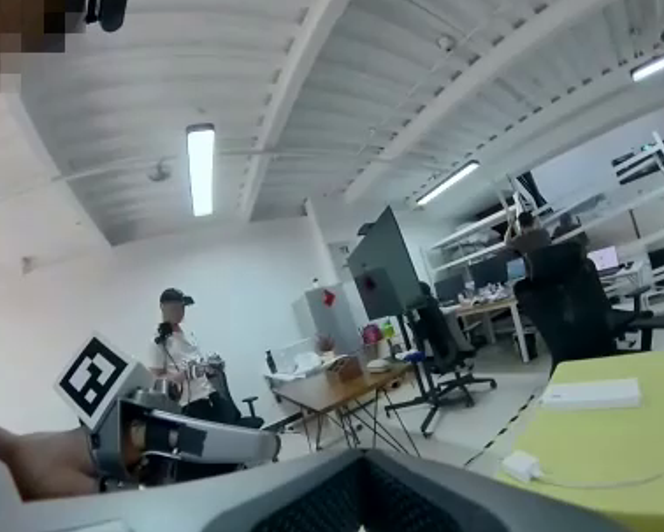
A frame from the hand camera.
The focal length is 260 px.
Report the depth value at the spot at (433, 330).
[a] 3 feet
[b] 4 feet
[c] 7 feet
c
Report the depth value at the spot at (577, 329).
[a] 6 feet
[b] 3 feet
b
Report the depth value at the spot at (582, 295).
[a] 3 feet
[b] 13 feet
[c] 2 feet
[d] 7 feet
a
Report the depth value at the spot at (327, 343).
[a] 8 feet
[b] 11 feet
a
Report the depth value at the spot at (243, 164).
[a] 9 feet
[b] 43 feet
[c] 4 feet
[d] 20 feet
a
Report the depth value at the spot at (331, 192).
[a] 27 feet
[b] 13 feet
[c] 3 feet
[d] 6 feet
b
